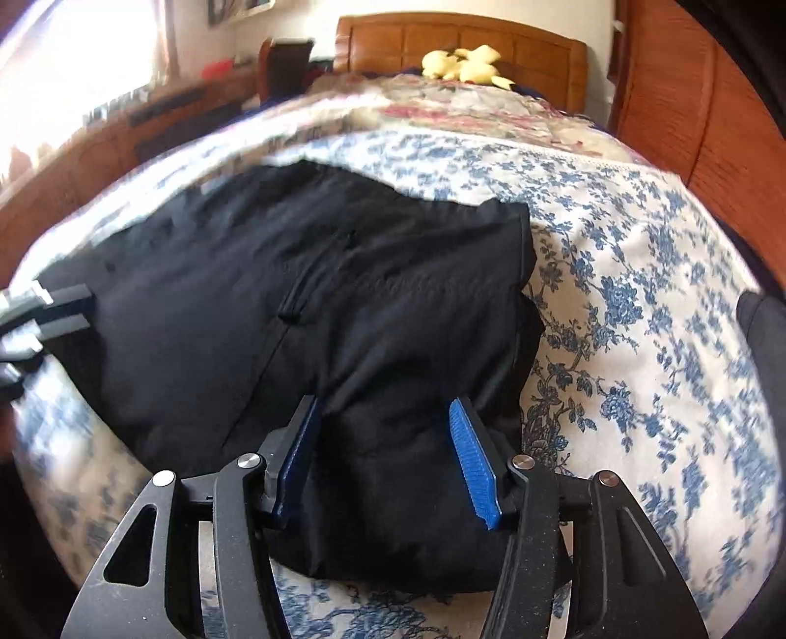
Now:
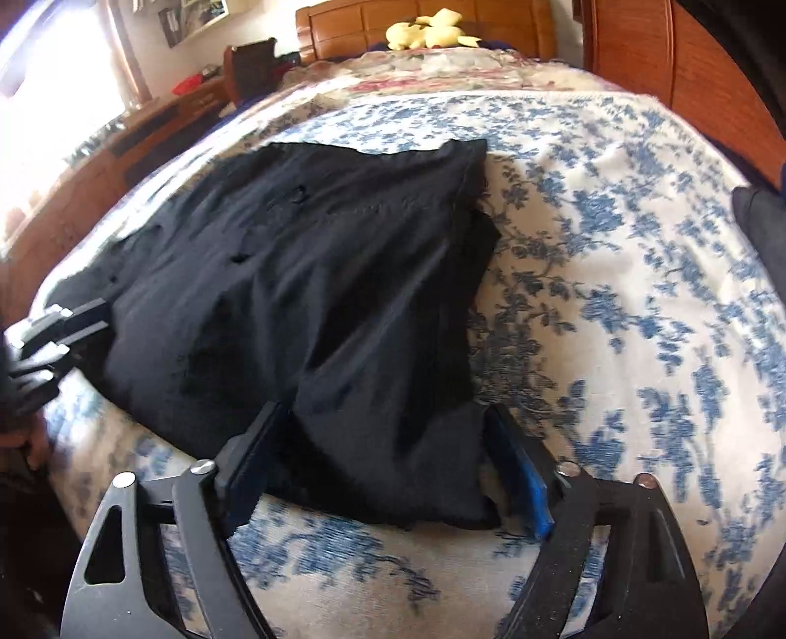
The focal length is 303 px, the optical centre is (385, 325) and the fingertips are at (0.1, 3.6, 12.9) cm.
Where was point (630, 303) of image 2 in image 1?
[640, 400]
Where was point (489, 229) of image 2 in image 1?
[537, 318]
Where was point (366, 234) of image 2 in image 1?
[436, 319]
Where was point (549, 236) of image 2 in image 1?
[579, 325]
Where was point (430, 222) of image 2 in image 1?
[499, 314]
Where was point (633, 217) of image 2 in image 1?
[651, 310]
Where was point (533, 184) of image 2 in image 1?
[567, 264]
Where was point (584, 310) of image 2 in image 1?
[604, 408]
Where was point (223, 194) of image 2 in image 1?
[250, 207]
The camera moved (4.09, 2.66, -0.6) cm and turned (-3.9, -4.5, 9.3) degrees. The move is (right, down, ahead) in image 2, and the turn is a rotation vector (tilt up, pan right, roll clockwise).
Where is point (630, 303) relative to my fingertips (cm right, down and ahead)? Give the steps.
In image 1: (640, 400)
Lens distortion: too large to triangulate
Estimated depth ≈ 14.1 cm
Right of the camera ≈ 15.2 cm
Down from the camera ≈ -1.4 cm
Offset = (right, down, depth) − fingertips = (15.2, -1.4, 14.1) − (0.1, 3.6, 12.9) = (15.1, -5.0, 1.2) cm
Would closing now pinch that exact spot? no
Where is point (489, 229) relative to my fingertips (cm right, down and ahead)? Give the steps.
In image 1: (537, 318)
Lens distortion: too large to triangulate
Estimated depth ≈ 17.6 cm
Right of the camera ≈ 6.6 cm
Down from the camera ≈ -6.1 cm
Offset = (right, down, depth) − fingertips = (6.6, -6.1, 17.6) − (0.1, 3.6, 12.9) = (6.5, -9.7, 4.7) cm
Would closing now pinch that exact spot? no
